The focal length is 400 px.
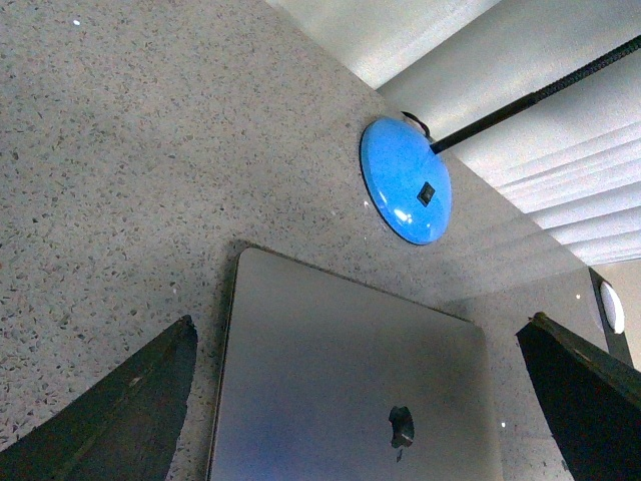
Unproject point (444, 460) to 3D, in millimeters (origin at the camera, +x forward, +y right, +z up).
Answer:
(323, 101, -174)

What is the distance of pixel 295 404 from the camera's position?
23.9 cm

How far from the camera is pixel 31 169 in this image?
188 mm

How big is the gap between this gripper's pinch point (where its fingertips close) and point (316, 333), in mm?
171

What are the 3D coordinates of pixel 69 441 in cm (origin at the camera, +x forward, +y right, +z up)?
(6.0, -3.8, -3.0)

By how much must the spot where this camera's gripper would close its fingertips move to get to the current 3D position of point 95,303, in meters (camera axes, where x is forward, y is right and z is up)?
(0.088, -0.116, -0.006)

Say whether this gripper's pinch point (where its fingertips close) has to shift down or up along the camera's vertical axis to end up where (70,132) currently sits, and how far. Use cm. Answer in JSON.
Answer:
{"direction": "up", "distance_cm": 8.0}

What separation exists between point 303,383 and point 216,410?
0.060 m

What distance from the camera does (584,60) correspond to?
37.6 cm

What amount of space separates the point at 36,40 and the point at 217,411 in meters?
0.215

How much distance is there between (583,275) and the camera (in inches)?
32.01

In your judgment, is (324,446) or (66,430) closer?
(66,430)

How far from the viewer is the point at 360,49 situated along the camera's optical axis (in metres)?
0.404

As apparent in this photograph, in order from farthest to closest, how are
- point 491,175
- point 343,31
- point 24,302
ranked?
point 491,175 > point 343,31 > point 24,302

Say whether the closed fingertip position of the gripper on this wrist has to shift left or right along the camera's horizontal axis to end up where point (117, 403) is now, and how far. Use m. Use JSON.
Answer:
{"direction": "left", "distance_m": 0.043}

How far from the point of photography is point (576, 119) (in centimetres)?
45.3

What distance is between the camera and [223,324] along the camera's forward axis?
0.762 ft

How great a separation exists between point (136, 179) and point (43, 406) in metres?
0.119

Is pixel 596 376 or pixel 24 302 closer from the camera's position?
pixel 596 376

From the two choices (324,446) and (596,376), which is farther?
(324,446)

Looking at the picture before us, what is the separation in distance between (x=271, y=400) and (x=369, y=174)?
22.0 centimetres

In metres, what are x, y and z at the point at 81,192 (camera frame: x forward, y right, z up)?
(0.200, -0.120, 0.027)

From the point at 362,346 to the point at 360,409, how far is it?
0.044m

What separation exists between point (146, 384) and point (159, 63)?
240 millimetres

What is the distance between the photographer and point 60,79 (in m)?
0.209

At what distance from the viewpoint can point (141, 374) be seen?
0.075 m

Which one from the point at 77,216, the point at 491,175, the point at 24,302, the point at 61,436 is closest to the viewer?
the point at 61,436
